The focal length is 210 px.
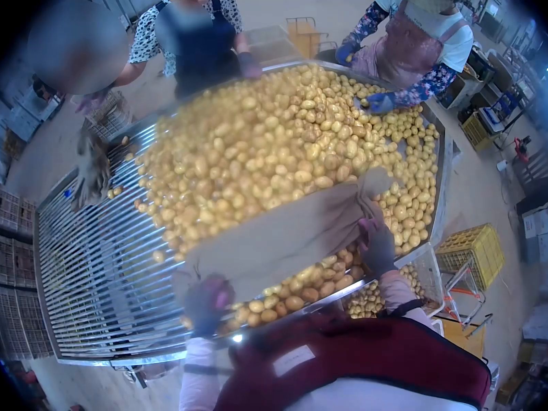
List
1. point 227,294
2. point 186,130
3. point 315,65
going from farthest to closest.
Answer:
point 315,65
point 186,130
point 227,294

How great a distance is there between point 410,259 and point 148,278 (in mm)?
860

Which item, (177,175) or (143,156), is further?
(143,156)

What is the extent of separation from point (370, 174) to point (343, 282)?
0.323 m

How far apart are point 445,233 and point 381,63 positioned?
4.254 ft

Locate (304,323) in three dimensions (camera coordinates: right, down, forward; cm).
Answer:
(7.2, 28.3, 44.6)

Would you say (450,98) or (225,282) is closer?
(225,282)

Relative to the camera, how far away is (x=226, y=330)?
0.523 meters

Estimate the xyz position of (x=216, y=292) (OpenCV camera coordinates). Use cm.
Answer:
(-15.3, 22.7, 50.4)

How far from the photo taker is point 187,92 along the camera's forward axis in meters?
0.742

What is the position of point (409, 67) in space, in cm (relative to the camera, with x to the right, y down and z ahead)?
(57.1, -60.5, 61.6)

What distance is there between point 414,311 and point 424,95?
0.732 metres

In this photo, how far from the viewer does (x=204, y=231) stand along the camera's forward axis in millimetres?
561

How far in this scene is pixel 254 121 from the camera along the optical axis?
60.7 cm

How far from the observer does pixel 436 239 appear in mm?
533

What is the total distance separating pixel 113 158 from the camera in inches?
30.74

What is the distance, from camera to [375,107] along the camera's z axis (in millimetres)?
738

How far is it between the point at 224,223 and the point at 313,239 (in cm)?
23.6

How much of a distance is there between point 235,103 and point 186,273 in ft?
1.824

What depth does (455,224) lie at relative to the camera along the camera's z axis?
3.935ft

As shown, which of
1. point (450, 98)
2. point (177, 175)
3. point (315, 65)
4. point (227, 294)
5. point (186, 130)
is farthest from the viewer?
point (450, 98)

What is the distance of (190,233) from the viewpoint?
57.4 cm
